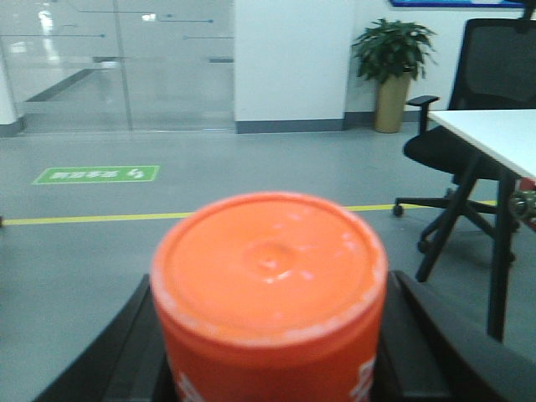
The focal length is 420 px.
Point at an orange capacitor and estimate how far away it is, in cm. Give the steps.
Position in the image: (268, 260)
Endpoints: (153, 297), (385, 297)
Size in pixels = 385 − 153 = 232 px
Physical size ≈ 4.2 cm
Distance = focal length × physical size / size in pixels = 420 × 4.2 / 232 = 7.6 cm
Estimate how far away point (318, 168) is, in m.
2.916
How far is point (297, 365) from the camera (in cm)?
6.7
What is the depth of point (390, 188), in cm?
264.0
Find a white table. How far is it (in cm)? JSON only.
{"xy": [494, 135], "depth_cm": 125.4}
